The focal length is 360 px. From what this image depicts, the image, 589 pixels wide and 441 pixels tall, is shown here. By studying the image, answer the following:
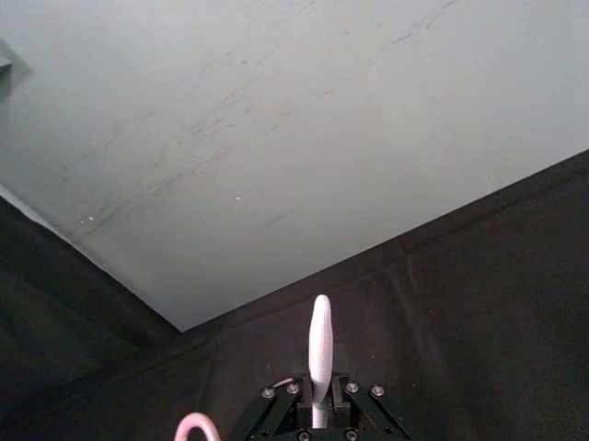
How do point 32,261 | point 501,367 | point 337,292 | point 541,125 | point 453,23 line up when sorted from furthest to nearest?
point 32,261
point 541,125
point 453,23
point 337,292
point 501,367

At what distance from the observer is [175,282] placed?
0.937 meters

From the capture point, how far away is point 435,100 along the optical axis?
66.4cm

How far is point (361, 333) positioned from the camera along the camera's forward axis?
14.89 inches

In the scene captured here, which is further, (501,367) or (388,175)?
(388,175)

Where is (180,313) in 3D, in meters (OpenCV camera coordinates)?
(-0.314, 0.258, 1.005)

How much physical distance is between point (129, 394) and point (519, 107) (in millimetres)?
824

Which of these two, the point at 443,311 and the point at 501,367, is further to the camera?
the point at 443,311

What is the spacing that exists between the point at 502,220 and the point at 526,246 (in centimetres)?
4.5

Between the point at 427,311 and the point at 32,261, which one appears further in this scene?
the point at 32,261

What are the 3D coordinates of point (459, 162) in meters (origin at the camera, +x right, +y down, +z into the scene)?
(0.336, -0.120, 0.731)

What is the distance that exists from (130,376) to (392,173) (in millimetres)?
605

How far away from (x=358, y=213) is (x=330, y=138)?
18.8 centimetres

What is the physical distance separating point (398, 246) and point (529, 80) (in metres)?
0.457

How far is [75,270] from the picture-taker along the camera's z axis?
849 millimetres

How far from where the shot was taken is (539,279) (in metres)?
0.313

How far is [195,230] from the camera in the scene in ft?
2.760

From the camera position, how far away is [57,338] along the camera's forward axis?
0.838 metres

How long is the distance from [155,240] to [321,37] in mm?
577

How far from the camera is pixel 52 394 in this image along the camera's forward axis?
2.272ft

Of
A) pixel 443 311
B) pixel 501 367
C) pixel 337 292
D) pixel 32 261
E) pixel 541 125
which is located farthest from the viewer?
pixel 32 261

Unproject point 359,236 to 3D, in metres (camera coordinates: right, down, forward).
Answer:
(0.152, 0.036, 0.840)

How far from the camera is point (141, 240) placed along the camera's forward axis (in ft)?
2.836
